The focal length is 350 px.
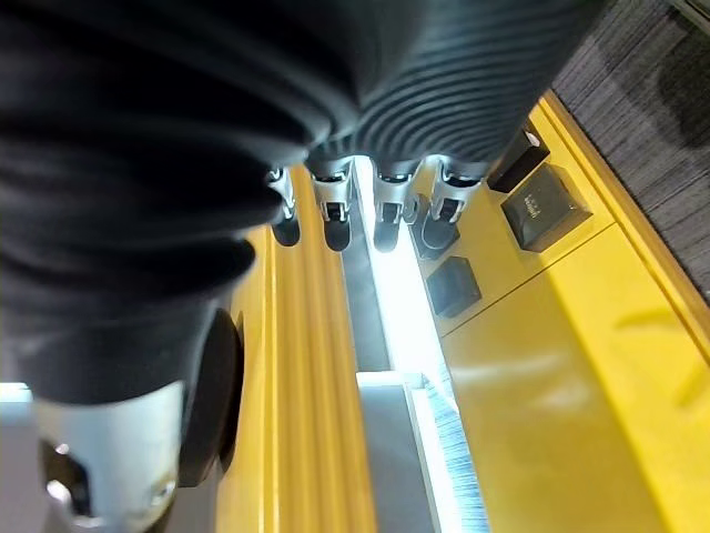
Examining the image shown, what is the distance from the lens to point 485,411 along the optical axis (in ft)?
2.24

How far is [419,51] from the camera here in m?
0.07

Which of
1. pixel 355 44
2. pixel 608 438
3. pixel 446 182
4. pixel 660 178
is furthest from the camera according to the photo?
pixel 660 178

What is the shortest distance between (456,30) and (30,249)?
0.08m

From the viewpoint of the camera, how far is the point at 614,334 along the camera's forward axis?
0.50m

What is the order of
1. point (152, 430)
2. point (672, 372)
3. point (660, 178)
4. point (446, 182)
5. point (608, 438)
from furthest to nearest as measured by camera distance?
point (660, 178) → point (608, 438) → point (672, 372) → point (446, 182) → point (152, 430)

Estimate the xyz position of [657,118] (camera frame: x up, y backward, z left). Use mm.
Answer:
(290, -596, -551)

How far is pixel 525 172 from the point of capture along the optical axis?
614 mm

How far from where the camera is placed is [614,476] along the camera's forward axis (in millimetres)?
480

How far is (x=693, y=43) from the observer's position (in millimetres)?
544

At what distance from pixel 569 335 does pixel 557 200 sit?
0.702 ft

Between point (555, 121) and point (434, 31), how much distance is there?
670mm

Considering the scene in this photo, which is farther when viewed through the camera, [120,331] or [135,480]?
[135,480]

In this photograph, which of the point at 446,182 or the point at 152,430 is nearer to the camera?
the point at 152,430

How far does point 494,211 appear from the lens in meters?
0.69

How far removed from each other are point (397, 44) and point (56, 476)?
12.8 centimetres

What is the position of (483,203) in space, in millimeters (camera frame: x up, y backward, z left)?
(167, -715, -295)

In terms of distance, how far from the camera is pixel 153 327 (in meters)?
0.07

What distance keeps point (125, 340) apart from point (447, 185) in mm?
125

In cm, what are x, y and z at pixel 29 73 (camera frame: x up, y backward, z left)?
(2.9, -4.6, 4.2)

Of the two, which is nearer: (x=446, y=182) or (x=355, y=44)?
(x=355, y=44)

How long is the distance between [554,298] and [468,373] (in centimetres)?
24.2

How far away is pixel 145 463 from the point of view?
0.309 ft
